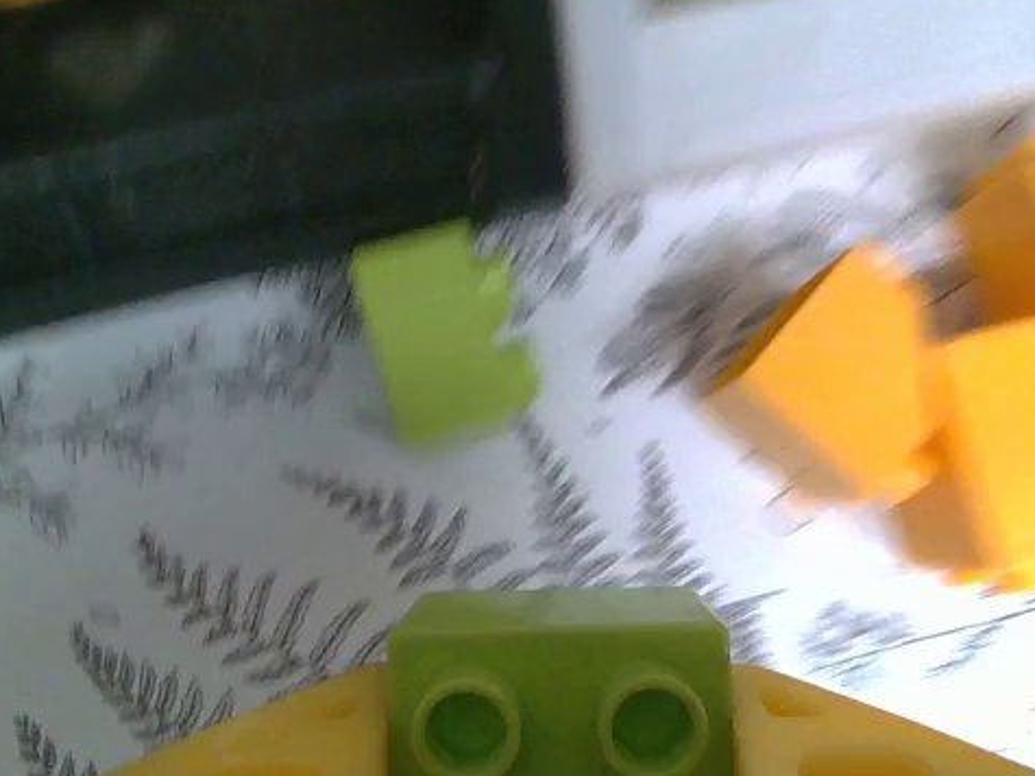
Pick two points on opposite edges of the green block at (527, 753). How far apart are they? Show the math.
Real size ≈ 3.1 cm
Endpoints: (388, 753), (735, 753)
Size in pixels = 735 − 388 = 347 px
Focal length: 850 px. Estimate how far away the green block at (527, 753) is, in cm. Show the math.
Depth = focal length × real size / size in pixels = 850 × 3.1 / 347 = 7.6 cm
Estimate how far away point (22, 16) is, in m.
0.166
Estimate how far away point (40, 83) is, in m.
0.164
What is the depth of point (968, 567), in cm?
14.2
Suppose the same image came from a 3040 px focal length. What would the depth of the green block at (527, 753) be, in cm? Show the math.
Depth = focal length × real size / size in pixels = 3040 × 3.1 / 347 = 27.2 cm
